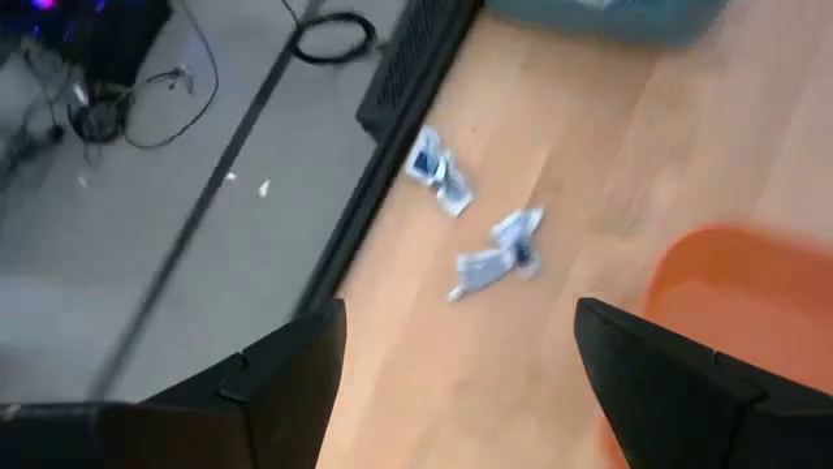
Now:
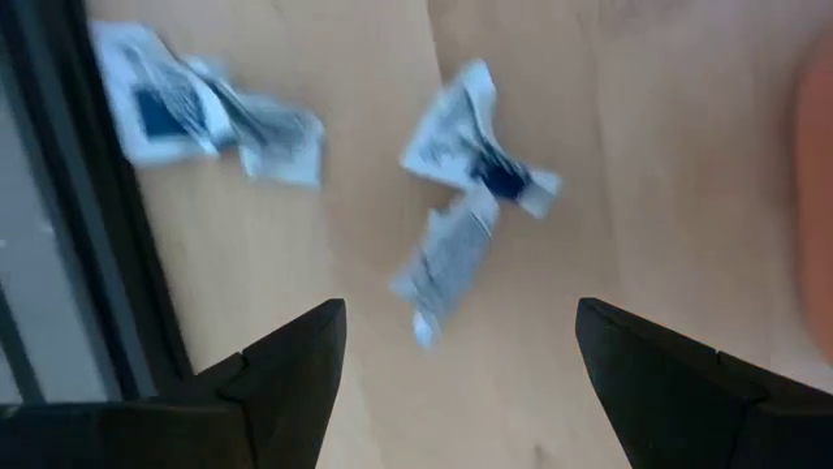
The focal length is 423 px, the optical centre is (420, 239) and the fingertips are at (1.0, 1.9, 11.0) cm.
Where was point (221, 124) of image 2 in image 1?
[440, 176]
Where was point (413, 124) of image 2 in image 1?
[504, 216]
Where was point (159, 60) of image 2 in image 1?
[435, 145]
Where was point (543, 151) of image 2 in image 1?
[544, 255]
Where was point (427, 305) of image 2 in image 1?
[463, 281]
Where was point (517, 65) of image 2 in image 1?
[554, 218]
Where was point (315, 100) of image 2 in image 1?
[476, 186]
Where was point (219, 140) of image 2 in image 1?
[435, 180]
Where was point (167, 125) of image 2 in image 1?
[422, 166]
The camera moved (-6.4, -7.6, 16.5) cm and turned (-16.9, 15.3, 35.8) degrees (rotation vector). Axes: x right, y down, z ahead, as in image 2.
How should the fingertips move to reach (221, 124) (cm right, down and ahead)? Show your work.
In image 1: (440, 176)
Lens distortion: small
Corrected for the turn = (440, 176) rotated by (16.9, -15.3, -35.8) degrees = (240, 79)
Parallax in y = 79 − 124 = -45 px
Pixels from centre = 79 − 239 = -160 px
Depth = (focal length × move down − pixels from centre × move ahead) / parallax = (423 × (-7.6) − (-160) × 16.5) / (-45) = (-3214.8 − (-2640)) / (-45) = -574.8 / (-45) = 12.8 cm
Right of the camera = (x − centre x) × depth / focal length = (221 − 420) × 12.8 / 423 = -6.0 cm
Down from the camera = (y − centre y) × depth / focal length = (124 − 239) × 12.8 / 423 = -3.5 cm
Offset = (right, down, depth) − fingertips = (-6.0, -3.5, 12.8) − (1.0, 1.9, 11.0) = (-7.0, -5.4, 1.8) cm
Between the fingers? no
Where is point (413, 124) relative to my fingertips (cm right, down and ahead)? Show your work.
In image 1: (504, 216)
Lens distortion: small
Corrected for the turn = (504, 216) rotated by (16.9, -15.3, -35.8) degrees = (327, 80)
Parallax in x = 327 − 413 = -86 px
Pixels from centre = 327 − 420 = -93 px
Depth = (focal length × move right − pixels from centre × move ahead) / parallax = (423 × (-6.4) − (-93) × 16.5) / (-86) = (-2707.2 − (-1534.5)) / (-86) = -1172.7 / (-86) = 13.6 cm
Right of the camera = (x − centre x) × depth / focal length = (413 − 420) × 13.6 / 423 = -0.2 cm
Down from the camera = (y − centre y) × depth / focal length = (124 − 239) × 13.6 / 423 = -3.7 cm
Offset = (right, down, depth) − fingertips = (-0.2, -3.7, 13.6) − (1.0, 1.9, 11.0) = (-1.2, -5.6, 2.6) cm
Between the fingers? no
